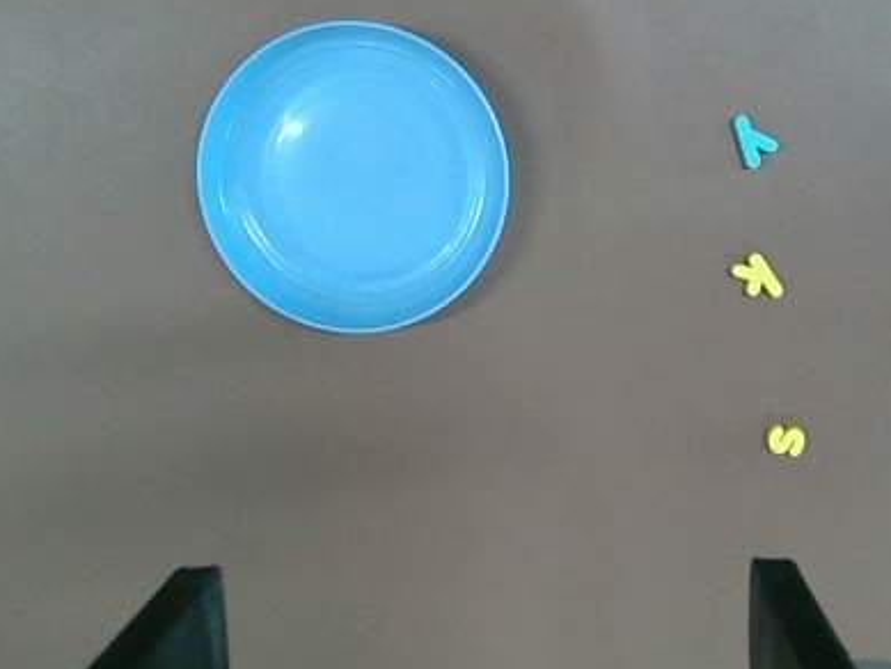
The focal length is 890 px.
jaw tip to the blue plate at <353, 163> distance (cm): 44.4
